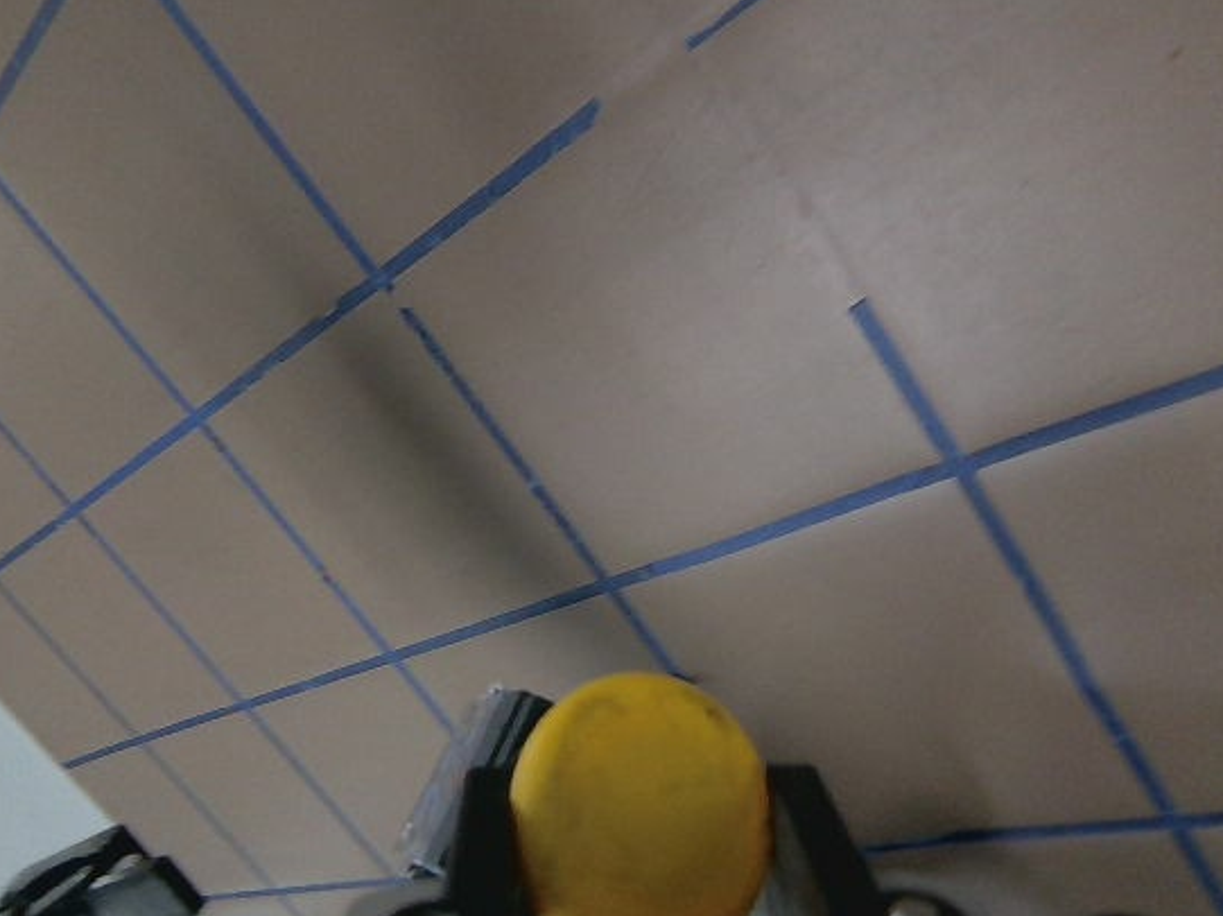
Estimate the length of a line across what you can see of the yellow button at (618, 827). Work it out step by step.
Physical size ≈ 3.2 cm
Opposite edges: (518, 842), (766, 807)
Size in pixels = √((766 − 518)² + (842 − 807)²) = 250 px
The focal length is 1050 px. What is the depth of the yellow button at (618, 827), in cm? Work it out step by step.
Depth = focal length × physical size / size in pixels = 1050 × 3.2 / 250 = 13.4 cm
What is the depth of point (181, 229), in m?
0.672
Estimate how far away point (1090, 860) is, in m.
0.621
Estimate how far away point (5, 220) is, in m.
0.749
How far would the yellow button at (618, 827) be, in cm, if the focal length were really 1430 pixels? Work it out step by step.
Depth = focal length × physical size / size in pixels = 1430 × 3.2 / 250 = 18.3 cm
